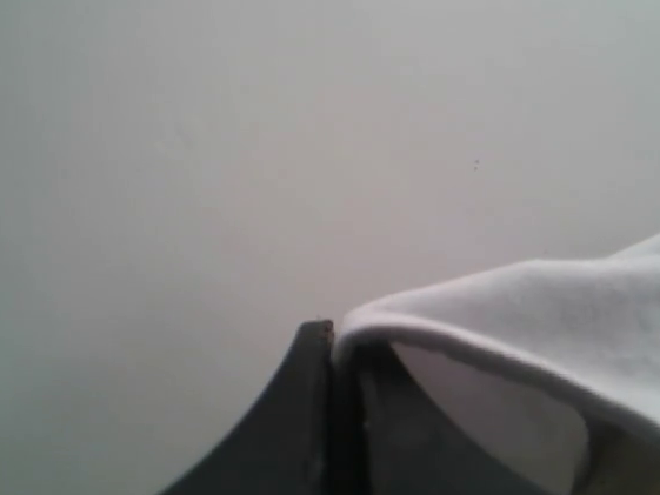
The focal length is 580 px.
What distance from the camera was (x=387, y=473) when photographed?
6.8cm

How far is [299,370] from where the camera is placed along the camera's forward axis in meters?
0.096

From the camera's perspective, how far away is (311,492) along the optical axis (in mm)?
65

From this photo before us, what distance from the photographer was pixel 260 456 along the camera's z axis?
73 millimetres

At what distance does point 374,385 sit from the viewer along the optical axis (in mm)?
91

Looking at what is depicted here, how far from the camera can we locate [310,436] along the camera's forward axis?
78mm

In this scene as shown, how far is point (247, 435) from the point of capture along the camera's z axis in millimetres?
79

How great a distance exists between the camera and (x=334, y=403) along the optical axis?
0.364 ft

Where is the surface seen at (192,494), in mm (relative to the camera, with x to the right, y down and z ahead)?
(-15, 26, 65)

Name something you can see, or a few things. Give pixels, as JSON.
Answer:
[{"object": "shirt", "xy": [570, 316]}]
